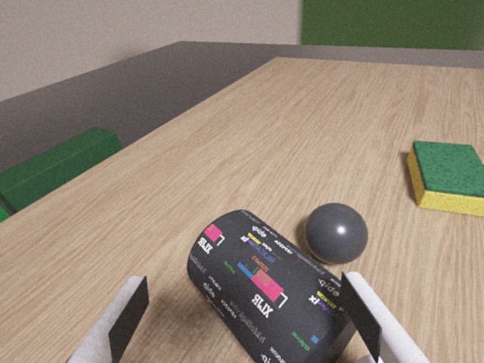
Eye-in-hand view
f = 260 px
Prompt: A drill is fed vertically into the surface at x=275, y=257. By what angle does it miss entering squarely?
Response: 8°.

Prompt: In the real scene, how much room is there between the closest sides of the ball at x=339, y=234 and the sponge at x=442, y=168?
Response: 0.091 meters.

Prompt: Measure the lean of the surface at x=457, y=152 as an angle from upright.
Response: 90°.

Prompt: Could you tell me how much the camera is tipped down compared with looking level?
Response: 38°.

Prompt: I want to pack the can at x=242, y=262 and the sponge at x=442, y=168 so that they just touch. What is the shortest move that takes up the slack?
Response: 0.161 meters.

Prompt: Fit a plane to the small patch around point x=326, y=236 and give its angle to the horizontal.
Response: 52°.

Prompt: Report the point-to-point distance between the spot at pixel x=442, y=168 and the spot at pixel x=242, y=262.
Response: 0.257 meters.

